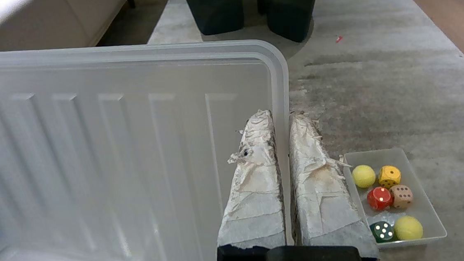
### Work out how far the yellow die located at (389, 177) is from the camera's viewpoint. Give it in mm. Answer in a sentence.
Seen from the camera, the yellow die located at (389, 177) lies at a depth of 762 millimeters.

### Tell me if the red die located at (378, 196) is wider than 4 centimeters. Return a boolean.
True

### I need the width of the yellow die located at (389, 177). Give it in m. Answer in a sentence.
The estimated width of the yellow die located at (389, 177) is 0.061 meters.

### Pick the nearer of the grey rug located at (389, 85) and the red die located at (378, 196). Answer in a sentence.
From the camera's viewpoint, the closer of the grey rug located at (389, 85) and the red die located at (378, 196) is the red die.

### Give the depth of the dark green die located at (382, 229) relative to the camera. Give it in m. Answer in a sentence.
The depth of the dark green die located at (382, 229) is 0.670 meters.

